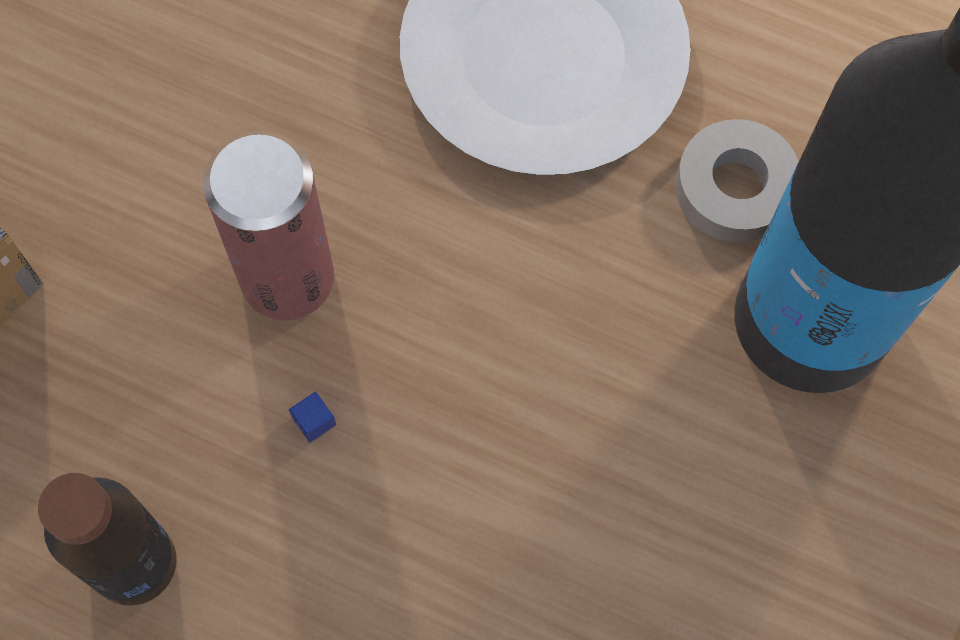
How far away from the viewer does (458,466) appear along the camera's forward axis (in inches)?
32.06

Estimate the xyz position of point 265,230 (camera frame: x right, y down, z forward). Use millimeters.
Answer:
(-103, -43, 720)

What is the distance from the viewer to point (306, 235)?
0.751m

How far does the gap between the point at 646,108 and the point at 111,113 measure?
31.3 centimetres

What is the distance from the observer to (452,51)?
35.18 inches

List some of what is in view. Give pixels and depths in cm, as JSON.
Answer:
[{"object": "can", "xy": [270, 223], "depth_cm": 71.9}, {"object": "bottle", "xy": [106, 538], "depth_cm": 68.8}]

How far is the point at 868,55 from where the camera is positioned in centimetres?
62.7

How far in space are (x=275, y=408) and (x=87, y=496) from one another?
167mm

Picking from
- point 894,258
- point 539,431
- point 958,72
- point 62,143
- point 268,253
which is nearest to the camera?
point 958,72

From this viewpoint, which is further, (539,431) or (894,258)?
(539,431)

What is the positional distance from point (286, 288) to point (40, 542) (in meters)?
0.188

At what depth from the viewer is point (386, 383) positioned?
830 millimetres

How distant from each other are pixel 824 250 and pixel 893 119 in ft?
0.315

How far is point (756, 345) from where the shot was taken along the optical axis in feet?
2.678

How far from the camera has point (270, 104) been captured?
888 millimetres

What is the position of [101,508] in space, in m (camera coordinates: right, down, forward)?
(-0.169, 0.084, 0.671)

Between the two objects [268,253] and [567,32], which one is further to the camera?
[567,32]

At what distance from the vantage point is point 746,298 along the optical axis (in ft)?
2.653
